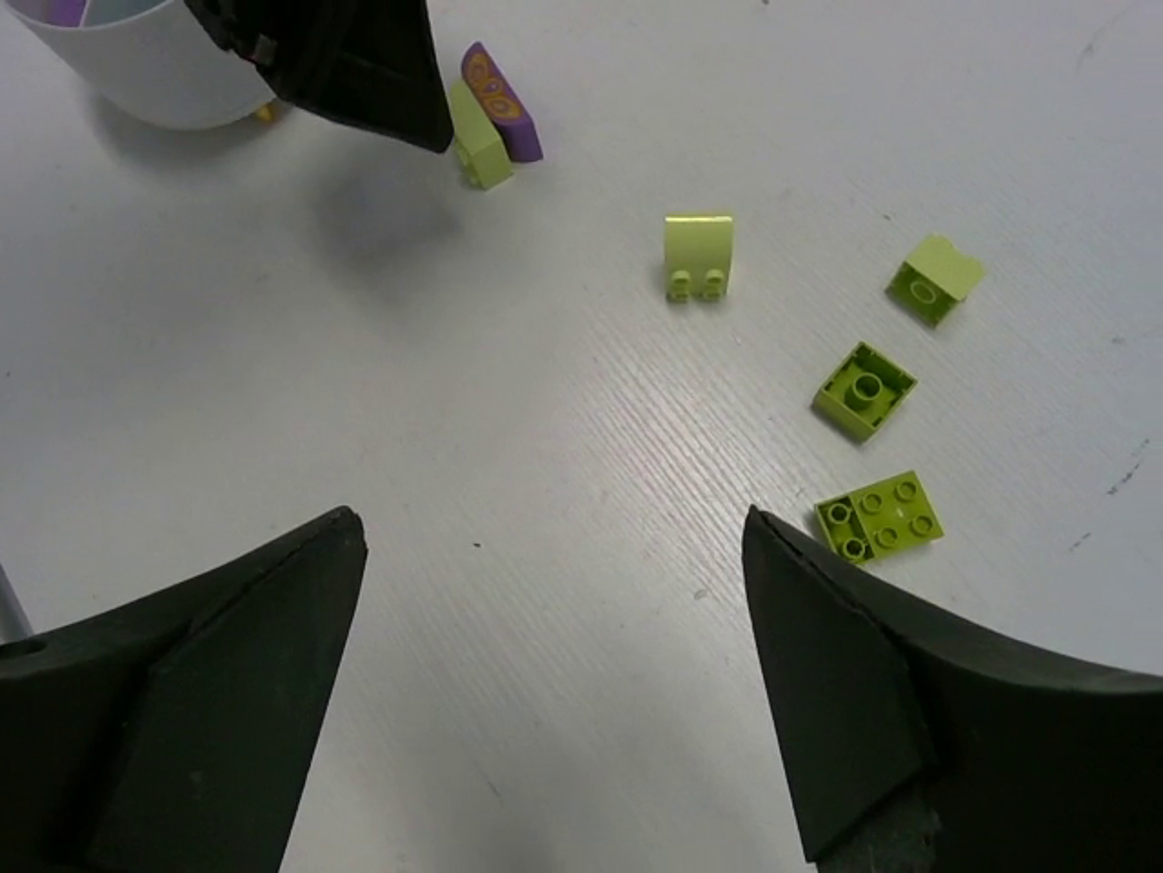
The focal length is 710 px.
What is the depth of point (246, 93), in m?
0.40
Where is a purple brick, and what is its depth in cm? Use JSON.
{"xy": [482, 73], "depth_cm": 38.3}
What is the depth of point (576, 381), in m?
0.37
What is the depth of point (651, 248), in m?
0.38
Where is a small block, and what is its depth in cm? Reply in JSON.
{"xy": [865, 390], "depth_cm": 33.8}
